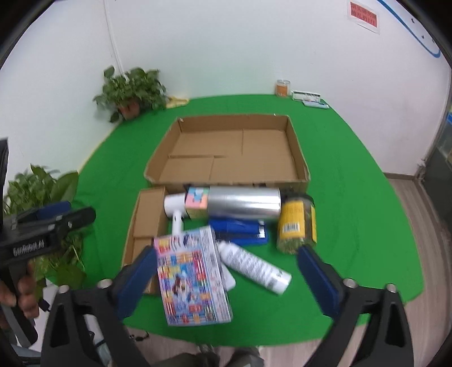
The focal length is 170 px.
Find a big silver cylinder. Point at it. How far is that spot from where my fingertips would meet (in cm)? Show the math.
Where the fingertips would meet: pixel (226, 243), depth: about 12.9 cm
Big silver cylinder: pixel (233, 201), depth: about 36.5 cm
Ahead = object depth - fingertip depth = 36.5 - 12.9 = 23.6 cm
Right of the fingertips: about 1.5 cm
Down from the fingertips: about -2.2 cm
Distance = sqrt(ahead^2 + right^2 + down^2) = sqrt(23.6^2 + 1.5^2 + (-2.2)^2) = 23.7 cm
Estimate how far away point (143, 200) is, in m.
0.425
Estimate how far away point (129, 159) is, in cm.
63.6
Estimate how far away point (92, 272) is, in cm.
34.9
